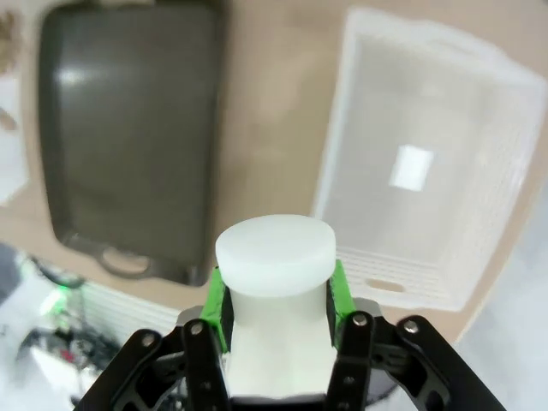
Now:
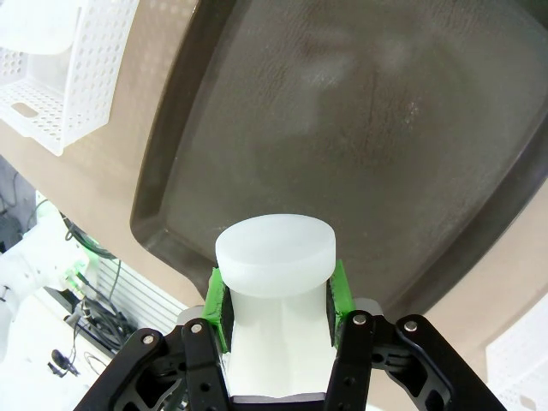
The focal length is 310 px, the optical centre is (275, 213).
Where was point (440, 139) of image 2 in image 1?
[165, 110]
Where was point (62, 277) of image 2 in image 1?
[49, 315]
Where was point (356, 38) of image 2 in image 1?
[107, 82]
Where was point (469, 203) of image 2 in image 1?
[203, 137]
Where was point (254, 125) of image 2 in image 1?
[86, 150]
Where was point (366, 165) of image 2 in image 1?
[139, 145]
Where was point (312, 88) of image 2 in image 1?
[100, 118]
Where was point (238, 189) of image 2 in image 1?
[94, 189]
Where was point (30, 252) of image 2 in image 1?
[21, 300]
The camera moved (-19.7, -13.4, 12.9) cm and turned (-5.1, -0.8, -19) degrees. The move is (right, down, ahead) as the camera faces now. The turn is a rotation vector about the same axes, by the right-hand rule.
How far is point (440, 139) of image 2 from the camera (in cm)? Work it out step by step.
In image 1: (165, 110)
Lens distortion: too large to triangulate
Depth ≈ 20.2 cm
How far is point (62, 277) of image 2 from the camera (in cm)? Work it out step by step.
In image 1: (49, 315)
Lens distortion: too large to triangulate
Depth ≈ 55.5 cm
